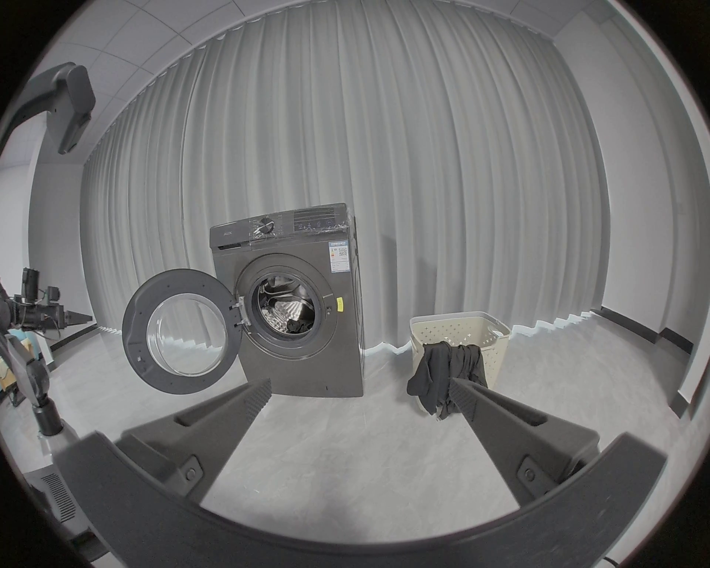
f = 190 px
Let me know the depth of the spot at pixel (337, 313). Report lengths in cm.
72.2
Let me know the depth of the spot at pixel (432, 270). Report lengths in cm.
106.6
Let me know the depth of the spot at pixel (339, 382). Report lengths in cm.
80.0
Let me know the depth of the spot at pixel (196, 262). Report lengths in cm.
113.5
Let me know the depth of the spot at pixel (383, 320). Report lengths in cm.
122.7
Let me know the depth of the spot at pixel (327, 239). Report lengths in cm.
65.6
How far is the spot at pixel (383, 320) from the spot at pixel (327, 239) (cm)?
74.8
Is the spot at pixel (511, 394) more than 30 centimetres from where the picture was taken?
Yep.
